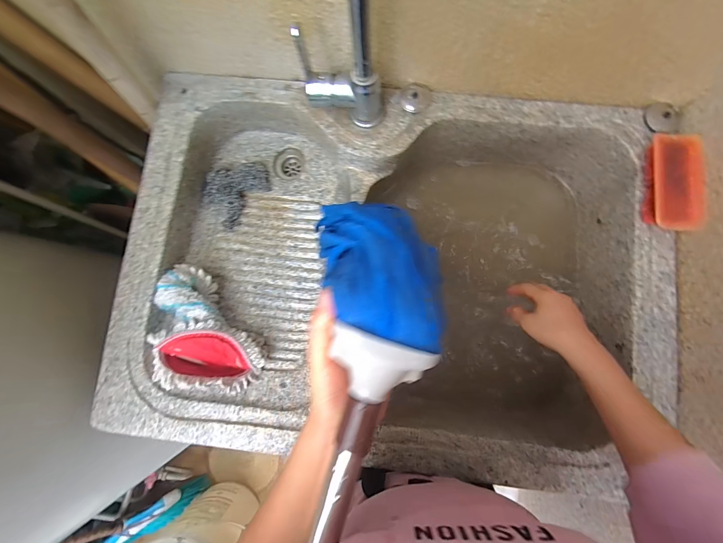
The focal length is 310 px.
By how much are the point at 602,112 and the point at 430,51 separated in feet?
0.89

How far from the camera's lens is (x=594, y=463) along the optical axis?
15.64 inches

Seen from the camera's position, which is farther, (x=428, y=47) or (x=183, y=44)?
(x=183, y=44)

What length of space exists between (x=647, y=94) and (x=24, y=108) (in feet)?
2.85

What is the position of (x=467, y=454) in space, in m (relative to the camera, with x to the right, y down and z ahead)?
(0.137, 0.237, 0.403)

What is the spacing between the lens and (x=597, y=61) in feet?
1.27

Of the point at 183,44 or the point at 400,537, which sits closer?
the point at 400,537

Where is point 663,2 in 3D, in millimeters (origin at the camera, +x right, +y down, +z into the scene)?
(302, -269, 311)

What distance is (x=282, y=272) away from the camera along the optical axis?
52.1cm

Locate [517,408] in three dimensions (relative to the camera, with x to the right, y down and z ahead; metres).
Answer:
(0.263, 0.231, 0.526)

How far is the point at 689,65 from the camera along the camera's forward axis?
1.241 ft

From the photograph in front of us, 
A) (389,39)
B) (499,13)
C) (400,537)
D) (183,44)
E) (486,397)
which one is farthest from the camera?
(486,397)

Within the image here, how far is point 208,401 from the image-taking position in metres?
0.43

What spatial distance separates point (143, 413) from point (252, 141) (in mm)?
470

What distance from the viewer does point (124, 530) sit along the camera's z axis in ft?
3.31

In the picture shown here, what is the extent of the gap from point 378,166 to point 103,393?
0.51 meters

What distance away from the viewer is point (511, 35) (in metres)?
0.37

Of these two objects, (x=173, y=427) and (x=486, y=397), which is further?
(x=486, y=397)

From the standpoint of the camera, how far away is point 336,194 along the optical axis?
1.785ft

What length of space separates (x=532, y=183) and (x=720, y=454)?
1.474ft

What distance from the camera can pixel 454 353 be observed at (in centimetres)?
55.2

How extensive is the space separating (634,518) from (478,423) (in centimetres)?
23.8

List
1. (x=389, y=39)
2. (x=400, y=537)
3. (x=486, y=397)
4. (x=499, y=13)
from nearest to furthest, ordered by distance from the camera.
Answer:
1. (x=400, y=537)
2. (x=499, y=13)
3. (x=389, y=39)
4. (x=486, y=397)
